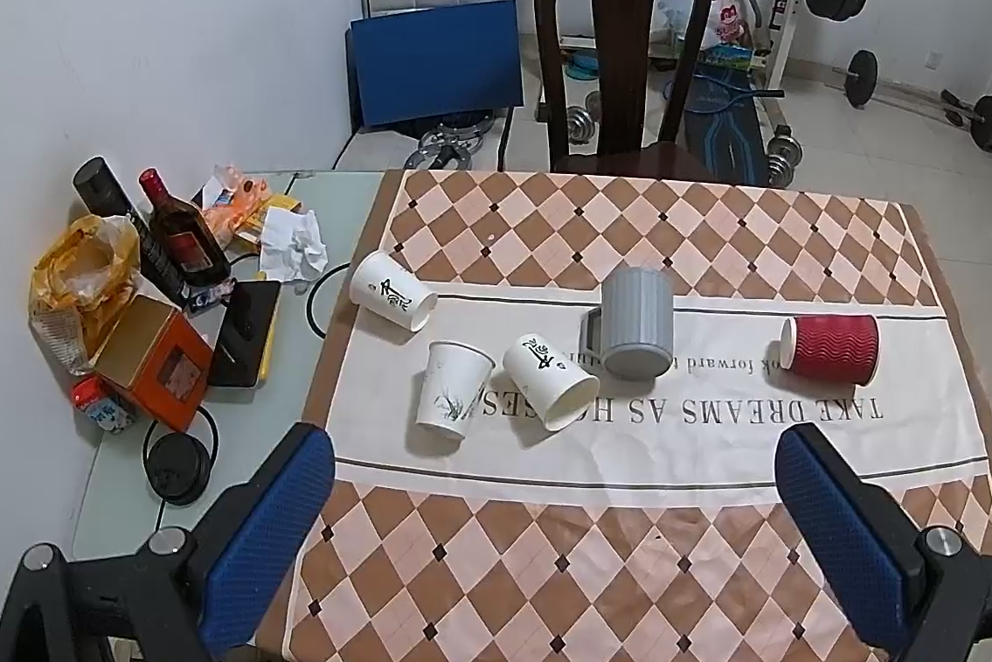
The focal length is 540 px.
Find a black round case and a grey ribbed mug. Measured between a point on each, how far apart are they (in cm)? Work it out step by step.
Black round case: pixel (178, 466), depth ≈ 47.3 cm
Grey ribbed mug: pixel (635, 322), depth ≈ 55.9 cm
Gap in the image plane ≈ 54.1 cm
Depth gap = 55.9 - 47.3 = 8.6 cm
Total distance = √(gap in the image plane² + depth gap²) = √(54.1² + 8.6²) = 54.8 cm
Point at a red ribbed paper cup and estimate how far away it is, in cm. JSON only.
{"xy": [828, 348], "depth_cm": 54.9}
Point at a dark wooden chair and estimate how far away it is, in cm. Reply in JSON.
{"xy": [617, 52], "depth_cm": 116.6}
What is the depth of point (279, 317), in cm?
63.7
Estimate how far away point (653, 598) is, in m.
0.44
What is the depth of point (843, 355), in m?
0.54
